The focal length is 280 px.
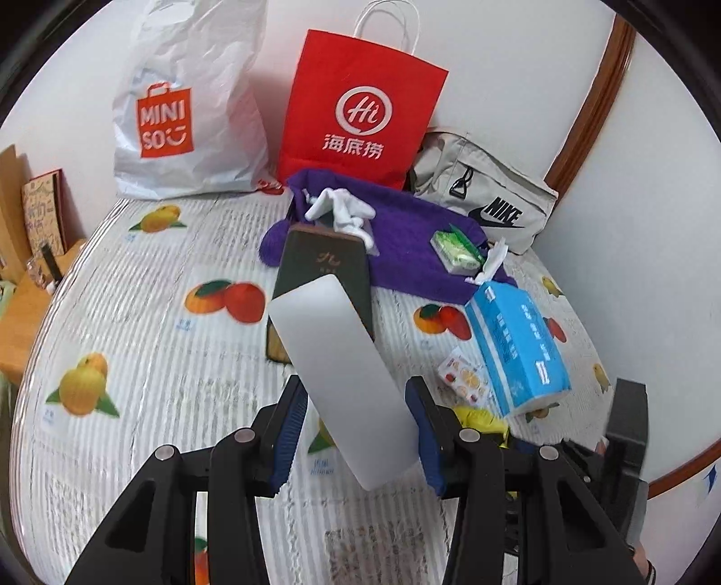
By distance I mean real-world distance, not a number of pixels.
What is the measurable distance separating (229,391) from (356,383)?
0.487 feet

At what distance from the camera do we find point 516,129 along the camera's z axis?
0.485m

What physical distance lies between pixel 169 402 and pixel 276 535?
0.129 m

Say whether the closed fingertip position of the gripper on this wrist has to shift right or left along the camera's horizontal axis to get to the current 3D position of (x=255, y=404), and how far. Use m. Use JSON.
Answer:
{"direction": "left", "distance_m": 0.079}

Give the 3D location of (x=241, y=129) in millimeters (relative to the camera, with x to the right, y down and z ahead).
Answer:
(-151, -242, 285)

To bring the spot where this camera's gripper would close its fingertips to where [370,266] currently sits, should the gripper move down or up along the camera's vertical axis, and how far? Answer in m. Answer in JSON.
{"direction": "up", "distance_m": 0.086}

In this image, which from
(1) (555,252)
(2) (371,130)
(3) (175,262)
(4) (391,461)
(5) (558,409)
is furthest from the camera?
(1) (555,252)

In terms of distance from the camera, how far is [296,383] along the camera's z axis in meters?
0.109

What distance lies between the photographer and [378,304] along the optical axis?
0.308m

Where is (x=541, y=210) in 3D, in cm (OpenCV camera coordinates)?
(41.3, -22.8, 48.5)

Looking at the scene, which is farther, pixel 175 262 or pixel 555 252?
pixel 555 252

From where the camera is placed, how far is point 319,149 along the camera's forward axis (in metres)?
0.384

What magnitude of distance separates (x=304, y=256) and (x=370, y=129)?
11.15 inches

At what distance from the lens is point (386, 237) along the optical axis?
0.392 meters

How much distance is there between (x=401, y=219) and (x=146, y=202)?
416mm

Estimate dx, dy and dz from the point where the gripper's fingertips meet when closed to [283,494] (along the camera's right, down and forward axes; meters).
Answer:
(-0.052, 0.095, 0.032)

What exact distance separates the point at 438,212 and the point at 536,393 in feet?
1.168

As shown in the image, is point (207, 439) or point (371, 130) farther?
point (371, 130)

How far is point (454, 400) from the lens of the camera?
10.10 inches

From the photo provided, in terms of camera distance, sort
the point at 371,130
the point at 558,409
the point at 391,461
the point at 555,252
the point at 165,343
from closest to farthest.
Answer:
the point at 391,461
the point at 165,343
the point at 558,409
the point at 371,130
the point at 555,252

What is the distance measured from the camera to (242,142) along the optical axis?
300 mm

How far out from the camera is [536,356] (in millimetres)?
248

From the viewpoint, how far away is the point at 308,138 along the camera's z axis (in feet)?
1.201

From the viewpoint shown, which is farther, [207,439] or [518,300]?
[518,300]

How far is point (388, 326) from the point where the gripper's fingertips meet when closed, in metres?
0.167

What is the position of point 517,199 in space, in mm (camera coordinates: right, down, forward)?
(323, -228, 455)

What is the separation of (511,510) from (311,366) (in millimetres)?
185
